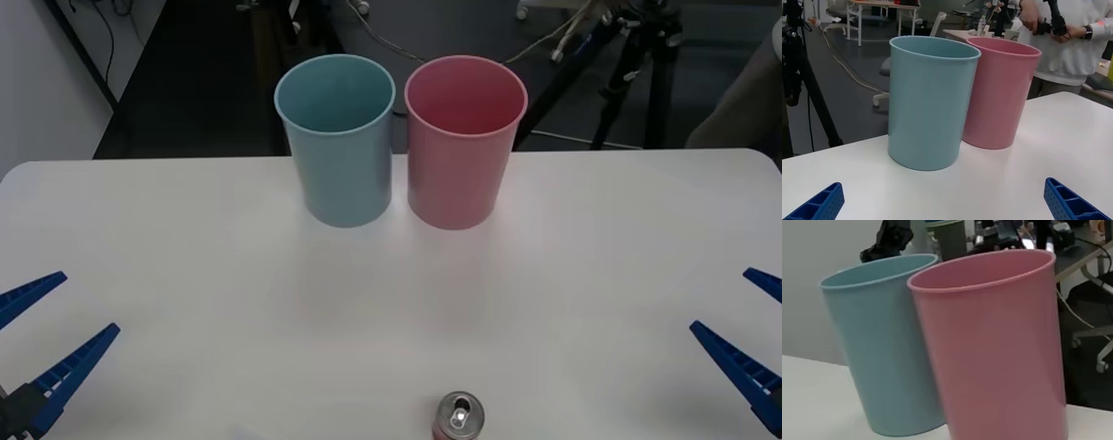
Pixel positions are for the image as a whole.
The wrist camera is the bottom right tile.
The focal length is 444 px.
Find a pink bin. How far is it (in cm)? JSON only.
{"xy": [995, 361], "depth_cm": 44.4}
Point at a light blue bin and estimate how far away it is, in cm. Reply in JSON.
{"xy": [884, 343], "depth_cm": 55.9}
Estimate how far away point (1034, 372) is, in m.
0.459
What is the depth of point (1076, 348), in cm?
290.3
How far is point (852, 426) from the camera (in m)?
0.673
